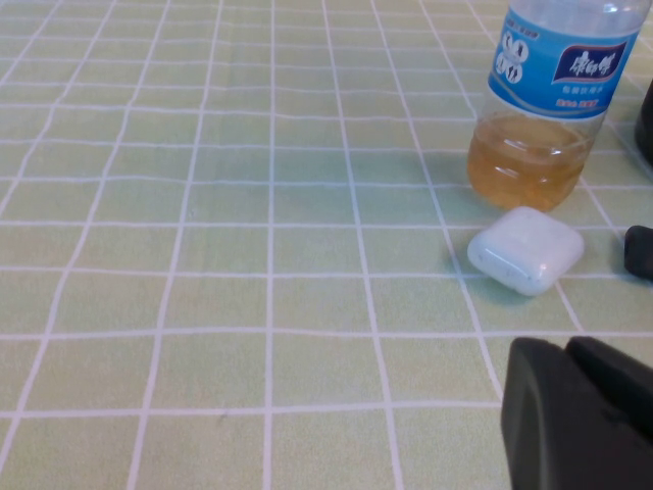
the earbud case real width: 4 centimeters.
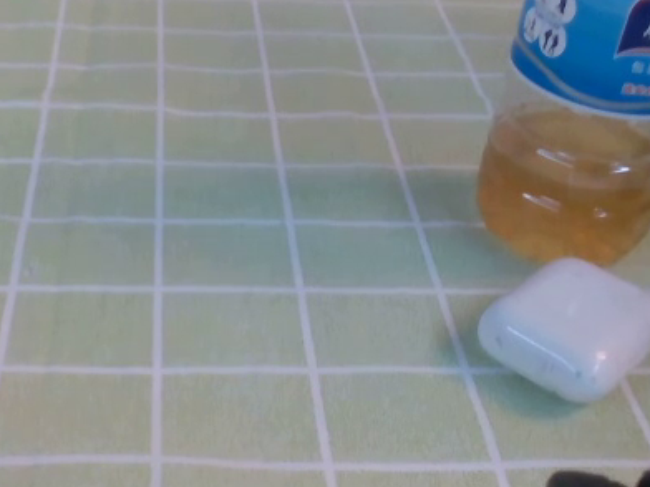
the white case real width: 4 centimeters.
